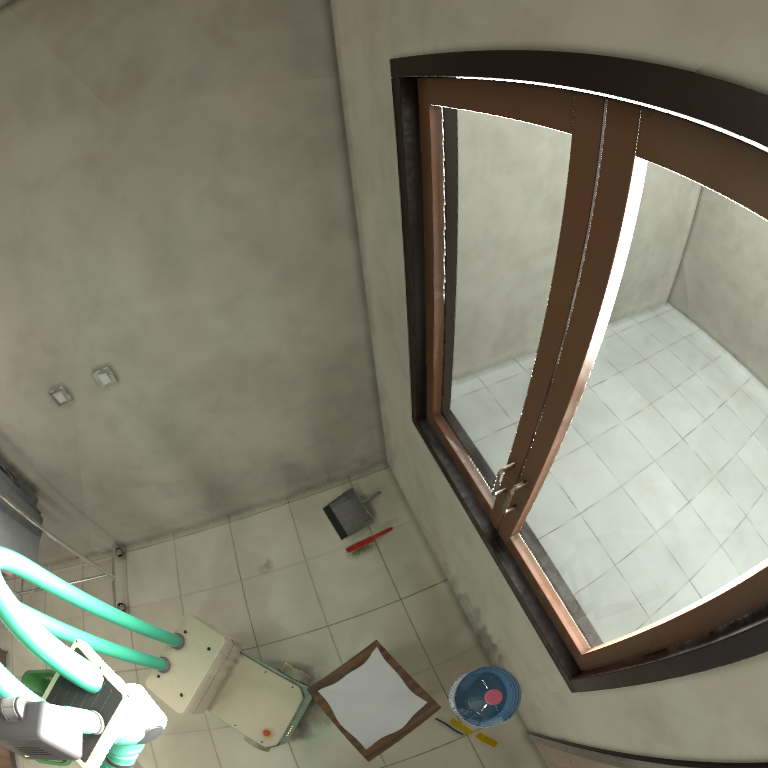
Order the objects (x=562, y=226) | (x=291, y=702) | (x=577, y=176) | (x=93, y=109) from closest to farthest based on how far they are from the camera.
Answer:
(x=577, y=176) < (x=562, y=226) < (x=93, y=109) < (x=291, y=702)

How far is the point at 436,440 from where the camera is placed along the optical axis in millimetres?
1361

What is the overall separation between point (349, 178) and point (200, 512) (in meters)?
1.978

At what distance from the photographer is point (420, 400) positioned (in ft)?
4.448

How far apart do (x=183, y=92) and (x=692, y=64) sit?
4.022 feet

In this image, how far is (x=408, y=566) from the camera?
1934 millimetres

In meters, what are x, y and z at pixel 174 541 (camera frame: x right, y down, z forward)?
(-1.314, 0.988, 2.081)

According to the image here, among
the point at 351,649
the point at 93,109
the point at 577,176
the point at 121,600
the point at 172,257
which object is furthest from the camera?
the point at 121,600

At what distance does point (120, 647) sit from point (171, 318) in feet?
4.163

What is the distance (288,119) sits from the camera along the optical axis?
1015 millimetres

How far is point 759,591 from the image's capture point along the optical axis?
27.2 cm

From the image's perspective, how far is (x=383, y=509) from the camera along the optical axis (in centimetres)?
219.4

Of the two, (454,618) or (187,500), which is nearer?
(454,618)

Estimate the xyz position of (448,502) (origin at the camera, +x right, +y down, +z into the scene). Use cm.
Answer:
(24.0, 44.1, 140.1)

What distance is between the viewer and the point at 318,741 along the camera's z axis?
4.200ft

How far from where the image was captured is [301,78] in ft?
3.070

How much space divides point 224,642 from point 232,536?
2.778ft

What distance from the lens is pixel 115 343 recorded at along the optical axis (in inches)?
49.45

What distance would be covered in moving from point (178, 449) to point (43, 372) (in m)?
0.762

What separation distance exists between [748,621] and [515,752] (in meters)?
1.662

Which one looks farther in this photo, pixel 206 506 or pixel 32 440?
pixel 206 506

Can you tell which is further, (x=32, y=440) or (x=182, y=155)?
(x=32, y=440)

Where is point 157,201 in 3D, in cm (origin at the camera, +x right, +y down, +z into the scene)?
(-72.6, -58.5, 101.7)
